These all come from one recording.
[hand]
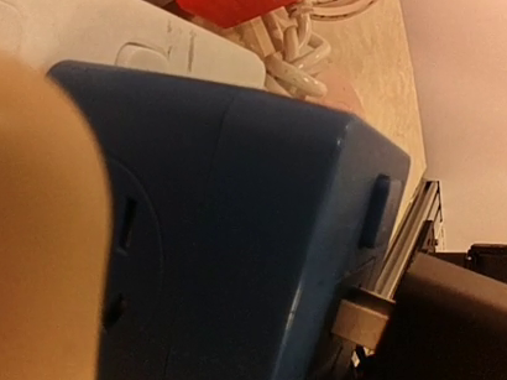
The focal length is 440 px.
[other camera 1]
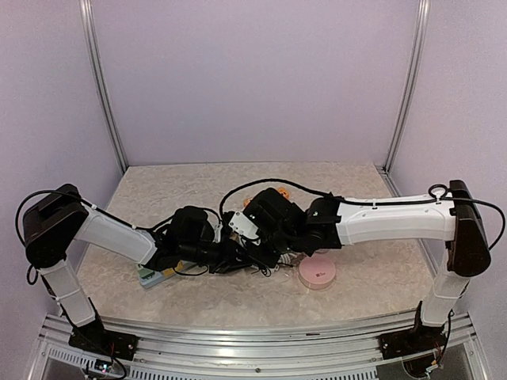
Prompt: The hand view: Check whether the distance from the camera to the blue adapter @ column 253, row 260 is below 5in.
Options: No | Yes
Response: Yes

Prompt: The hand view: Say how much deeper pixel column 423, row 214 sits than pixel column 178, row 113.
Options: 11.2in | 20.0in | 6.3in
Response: 20.0in

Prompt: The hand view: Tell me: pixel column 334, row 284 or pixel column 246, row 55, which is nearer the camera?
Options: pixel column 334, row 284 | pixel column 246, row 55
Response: pixel column 334, row 284

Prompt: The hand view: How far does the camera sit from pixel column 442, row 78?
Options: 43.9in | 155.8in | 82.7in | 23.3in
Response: 23.3in

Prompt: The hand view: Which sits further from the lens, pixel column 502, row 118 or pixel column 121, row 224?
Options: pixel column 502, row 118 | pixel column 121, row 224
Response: pixel column 502, row 118

